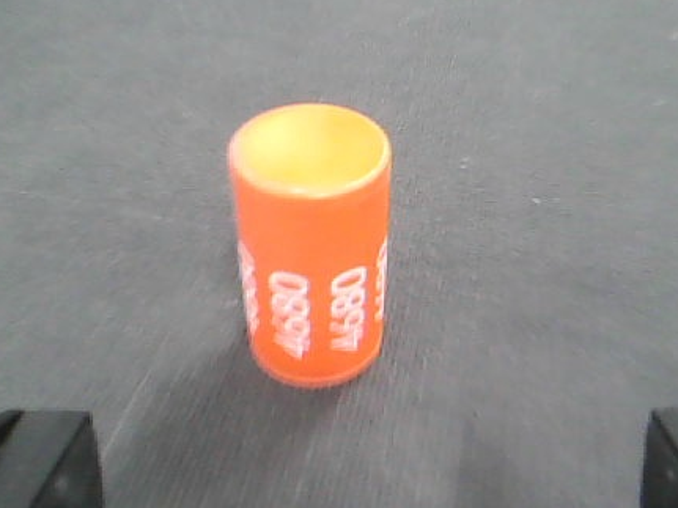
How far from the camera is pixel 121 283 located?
0.893ft

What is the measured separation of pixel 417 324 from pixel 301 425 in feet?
0.18

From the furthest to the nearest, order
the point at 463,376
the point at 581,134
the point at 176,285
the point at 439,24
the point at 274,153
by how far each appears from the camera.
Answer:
the point at 439,24
the point at 581,134
the point at 176,285
the point at 463,376
the point at 274,153

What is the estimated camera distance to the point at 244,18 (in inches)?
16.27

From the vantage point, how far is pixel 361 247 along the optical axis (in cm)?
20.8

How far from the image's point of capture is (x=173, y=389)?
24.0 cm

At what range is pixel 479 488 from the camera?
221mm

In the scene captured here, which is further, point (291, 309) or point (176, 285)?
point (176, 285)

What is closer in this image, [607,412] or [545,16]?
[607,412]

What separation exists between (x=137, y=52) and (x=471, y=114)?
0.17m

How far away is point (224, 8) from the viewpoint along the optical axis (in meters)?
0.42

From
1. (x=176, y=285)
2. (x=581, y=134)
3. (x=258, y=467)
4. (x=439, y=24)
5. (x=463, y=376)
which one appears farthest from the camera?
(x=439, y=24)

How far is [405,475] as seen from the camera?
8.76 inches

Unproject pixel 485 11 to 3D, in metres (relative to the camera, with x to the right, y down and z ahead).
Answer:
(0.081, -0.134, 0.428)

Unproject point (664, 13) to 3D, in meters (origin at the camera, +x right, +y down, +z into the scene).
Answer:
(0.185, -0.137, 0.436)

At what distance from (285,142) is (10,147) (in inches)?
6.83

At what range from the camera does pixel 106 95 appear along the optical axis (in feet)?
1.17

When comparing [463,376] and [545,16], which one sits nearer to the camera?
[463,376]

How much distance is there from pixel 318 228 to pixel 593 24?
0.29 m

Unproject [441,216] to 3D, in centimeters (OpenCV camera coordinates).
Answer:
(4.0, -1.5, 30.4)

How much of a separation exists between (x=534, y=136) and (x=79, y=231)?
0.20 metres

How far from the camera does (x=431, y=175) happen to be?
32.2 centimetres
